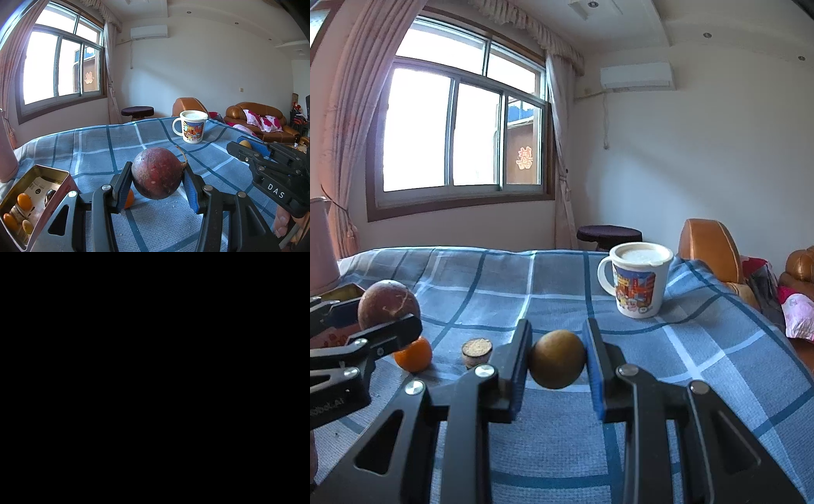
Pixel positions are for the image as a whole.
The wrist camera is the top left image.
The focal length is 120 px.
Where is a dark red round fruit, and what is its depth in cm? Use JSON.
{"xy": [157, 173], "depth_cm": 9.0}
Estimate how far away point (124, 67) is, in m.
2.275
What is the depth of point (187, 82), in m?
2.267
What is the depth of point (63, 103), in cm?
110.4
